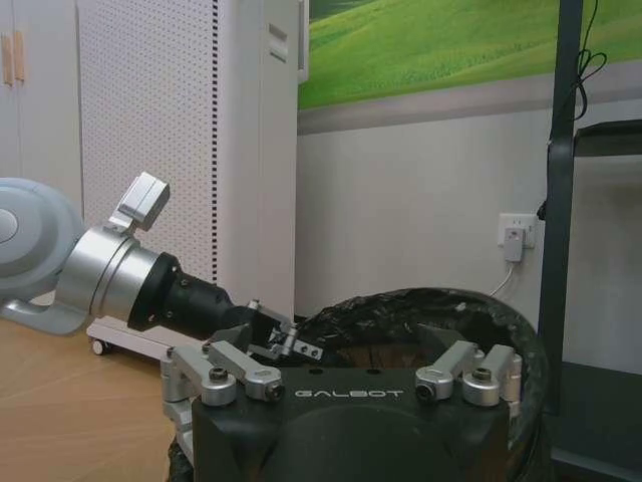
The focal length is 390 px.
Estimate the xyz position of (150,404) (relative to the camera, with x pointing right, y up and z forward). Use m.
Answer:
(-0.366, -0.353, 0.860)

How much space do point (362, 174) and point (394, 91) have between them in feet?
0.840

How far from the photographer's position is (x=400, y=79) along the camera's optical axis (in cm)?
113.3

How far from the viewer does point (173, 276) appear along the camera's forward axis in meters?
0.326

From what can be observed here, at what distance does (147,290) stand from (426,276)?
3.086ft

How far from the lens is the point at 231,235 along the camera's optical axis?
0.852 meters

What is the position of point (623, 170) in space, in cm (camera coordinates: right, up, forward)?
(69.3, 16.8, 87.5)

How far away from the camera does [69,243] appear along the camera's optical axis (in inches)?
11.92

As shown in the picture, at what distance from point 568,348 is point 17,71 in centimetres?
188.4

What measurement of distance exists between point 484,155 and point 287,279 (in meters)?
0.616

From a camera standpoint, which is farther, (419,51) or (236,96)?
(419,51)

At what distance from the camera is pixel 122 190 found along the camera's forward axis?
100.5 cm

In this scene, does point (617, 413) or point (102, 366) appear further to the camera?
point (102, 366)

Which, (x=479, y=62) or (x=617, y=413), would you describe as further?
(x=479, y=62)

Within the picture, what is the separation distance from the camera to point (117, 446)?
710 mm

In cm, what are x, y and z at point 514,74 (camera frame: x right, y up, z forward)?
(49.7, 42.7, 97.7)

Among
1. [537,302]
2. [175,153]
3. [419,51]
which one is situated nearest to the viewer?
[175,153]

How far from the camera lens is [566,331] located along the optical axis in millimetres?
951

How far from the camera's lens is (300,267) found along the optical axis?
1.372 meters

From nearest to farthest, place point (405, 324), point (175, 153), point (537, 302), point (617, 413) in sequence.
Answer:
point (405, 324) < point (617, 413) < point (175, 153) < point (537, 302)

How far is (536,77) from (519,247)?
1.374 ft

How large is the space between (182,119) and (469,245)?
0.793 m

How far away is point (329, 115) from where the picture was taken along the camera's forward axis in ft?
4.153
